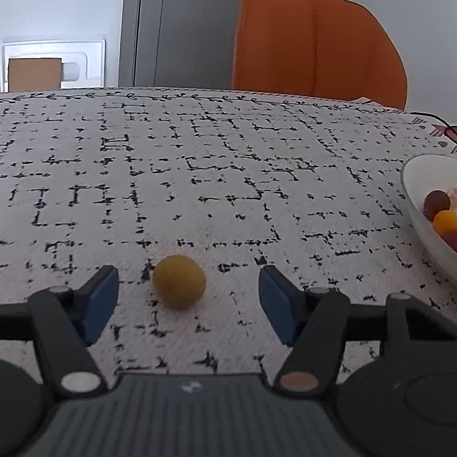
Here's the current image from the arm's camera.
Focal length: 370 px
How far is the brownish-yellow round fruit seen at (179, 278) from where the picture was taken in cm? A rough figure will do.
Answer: 18 cm.
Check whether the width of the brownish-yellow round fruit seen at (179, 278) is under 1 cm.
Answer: No.
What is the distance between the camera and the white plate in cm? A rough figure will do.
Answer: 28 cm.
